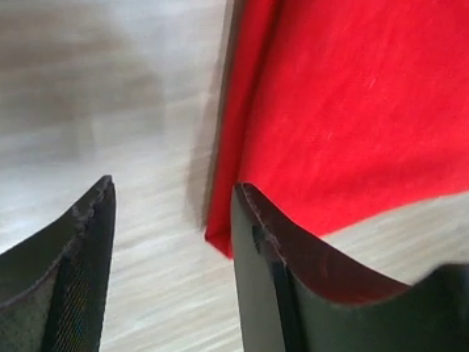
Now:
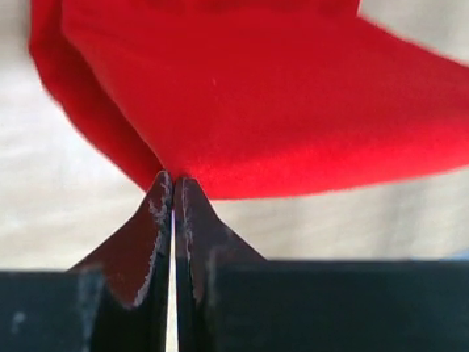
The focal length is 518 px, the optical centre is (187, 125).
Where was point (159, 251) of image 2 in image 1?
on the gripper
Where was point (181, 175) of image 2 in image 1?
moved
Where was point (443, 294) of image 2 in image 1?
on the gripper
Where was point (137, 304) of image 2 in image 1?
on the gripper
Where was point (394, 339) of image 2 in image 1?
on the gripper
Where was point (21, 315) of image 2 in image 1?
on the gripper
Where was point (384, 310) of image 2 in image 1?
on the gripper
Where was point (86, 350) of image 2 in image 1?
on the gripper
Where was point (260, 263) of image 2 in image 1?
on the gripper
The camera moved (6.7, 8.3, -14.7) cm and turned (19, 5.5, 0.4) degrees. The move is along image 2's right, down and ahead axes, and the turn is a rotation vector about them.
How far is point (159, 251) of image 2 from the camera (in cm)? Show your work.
Same point in image 1: it moves with the camera, so can't triangulate
Depth ~ 9.1 cm
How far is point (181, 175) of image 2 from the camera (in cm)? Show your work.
Same point in image 1: it moved, so can't triangulate
Depth ~ 16.1 cm
